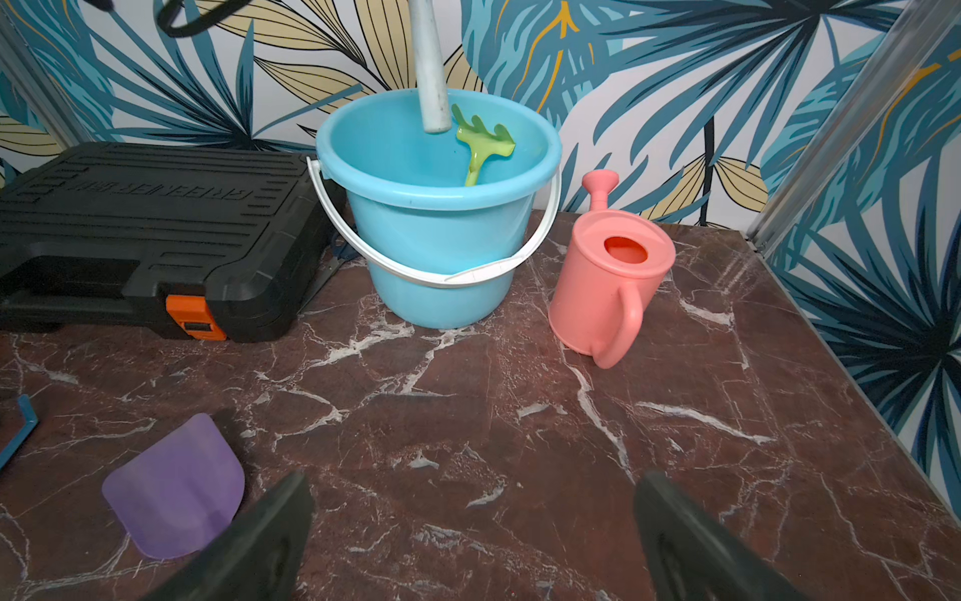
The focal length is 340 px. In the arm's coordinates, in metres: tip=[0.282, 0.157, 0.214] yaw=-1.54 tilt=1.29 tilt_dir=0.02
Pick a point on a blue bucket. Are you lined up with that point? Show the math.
Blue bucket: pixel (432, 250)
Going straight down, the gripper lands: below the picture
Offset right in the picture ~ -0.033 m
Offset up in the picture ~ 0.199 m
Picture right, in the arm's axes = (cos(yaw), sin(yaw)) = (cos(-1.54), sin(-1.54)) = (0.031, -1.000)
Picture up, in the arm's axes = (-sin(yaw), cos(yaw)) = (1.000, 0.031)
Move = offset right * picture right + offset up * picture up = -0.033 * (0.031, -1.000) + 0.199 * (1.000, 0.031) = (0.198, 0.039) m
Target = tip + move = (0.282, 0.157) + (0.198, 0.039) = (0.480, 0.196) m
Length of the move = sqrt(0.198**2 + 0.039**2) = 0.202 m
Lined up (within 0.02 m)? 0.202 >= 0.02, so no
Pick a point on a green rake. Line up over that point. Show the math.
Green rake: pixel (484, 142)
Going straight down, the gripper lands: below the picture
Offset right in the picture ~ 0.013 m
Offset up in the picture ~ 0.353 m
Picture right, in the arm's axes = (cos(yaw), sin(yaw)) = (cos(-1.54), sin(-1.54)) = (0.031, -1.000)
Picture up, in the arm's axes = (-sin(yaw), cos(yaw)) = (1.000, 0.031)
Move = offset right * picture right + offset up * picture up = 0.013 * (0.031, -1.000) + 0.353 * (1.000, 0.031) = (0.353, -0.002) m
Target = tip + move = (0.282, 0.157) + (0.353, -0.002) = (0.635, 0.155) m
Length of the move = sqrt(0.353**2 + (-0.002)**2) = 0.353 m
Lined up already (within 0.02 m)? 0.353 >= 0.02, so no
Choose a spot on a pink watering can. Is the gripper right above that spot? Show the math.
Pink watering can: pixel (598, 291)
Going straight down, the gripper lands: below the picture
Offset right in the picture ~ 0.122 m
Offset up in the picture ~ 0.200 m
Picture right, in the arm's axes = (cos(yaw), sin(yaw)) = (cos(-1.54), sin(-1.54)) = (0.031, -1.000)
Picture up, in the arm's axes = (-sin(yaw), cos(yaw)) = (1.000, 0.031)
Move = offset right * picture right + offset up * picture up = 0.122 * (0.031, -1.000) + 0.200 * (1.000, 0.031) = (0.204, -0.116) m
Target = tip + move = (0.282, 0.157) + (0.204, -0.116) = (0.486, 0.041) m
Length of the move = sqrt(0.204**2 + (-0.116)**2) = 0.235 m
Lined up (within 0.02 m)? 0.235 >= 0.02, so no
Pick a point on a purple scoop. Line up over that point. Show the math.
Purple scoop: pixel (177, 484)
Going straight down, the gripper lands: below the picture
Offset right in the picture ~ -0.224 m
Offset up in the picture ~ 0.063 m
Picture right, in the arm's axes = (cos(yaw), sin(yaw)) = (cos(-1.54), sin(-1.54)) = (0.031, -1.000)
Picture up, in the arm's axes = (-sin(yaw), cos(yaw)) = (1.000, 0.031)
Move = offset right * picture right + offset up * picture up = -0.224 * (0.031, -1.000) + 0.063 * (1.000, 0.031) = (0.056, 0.226) m
Target = tip + move = (0.282, 0.157) + (0.056, 0.226) = (0.338, 0.383) m
Length of the move = sqrt(0.056**2 + 0.226**2) = 0.233 m
Lined up already (within 0.02 m)? 0.233 >= 0.02, so no
